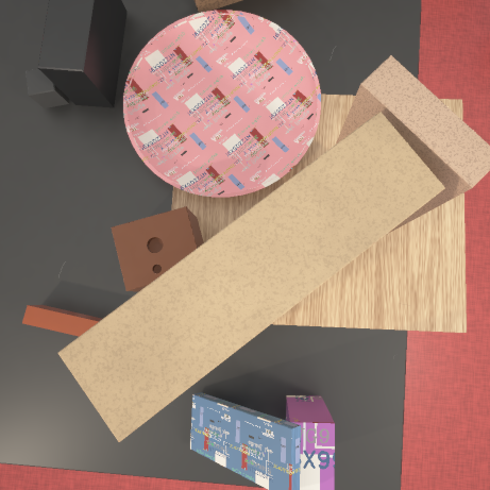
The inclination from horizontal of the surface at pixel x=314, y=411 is 90 degrees.
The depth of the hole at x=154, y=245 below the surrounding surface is 0.6 cm.
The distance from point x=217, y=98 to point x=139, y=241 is 19.5 cm.
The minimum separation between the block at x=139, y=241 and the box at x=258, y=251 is 0.9 cm.
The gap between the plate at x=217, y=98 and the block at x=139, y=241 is 2.2 cm.
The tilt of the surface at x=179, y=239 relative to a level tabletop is 0 degrees.
